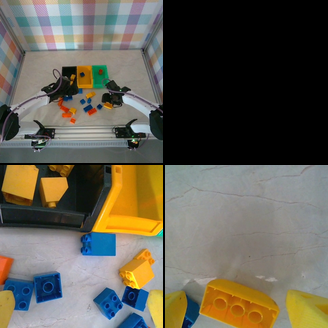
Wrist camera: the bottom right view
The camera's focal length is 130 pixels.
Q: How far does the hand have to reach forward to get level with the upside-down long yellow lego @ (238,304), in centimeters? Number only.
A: 1.2
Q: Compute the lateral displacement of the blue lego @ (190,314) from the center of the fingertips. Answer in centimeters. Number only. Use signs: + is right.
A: -4.3
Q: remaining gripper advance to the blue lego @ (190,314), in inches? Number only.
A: 0.8
